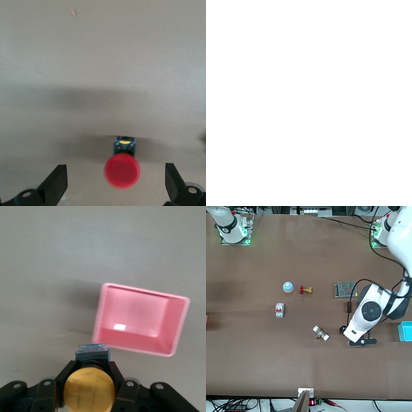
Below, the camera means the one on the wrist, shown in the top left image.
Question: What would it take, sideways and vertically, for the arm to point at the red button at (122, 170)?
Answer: right by 0.5 centimetres, down by 0.9 centimetres

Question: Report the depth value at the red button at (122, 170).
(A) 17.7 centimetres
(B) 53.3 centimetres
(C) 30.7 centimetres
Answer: A

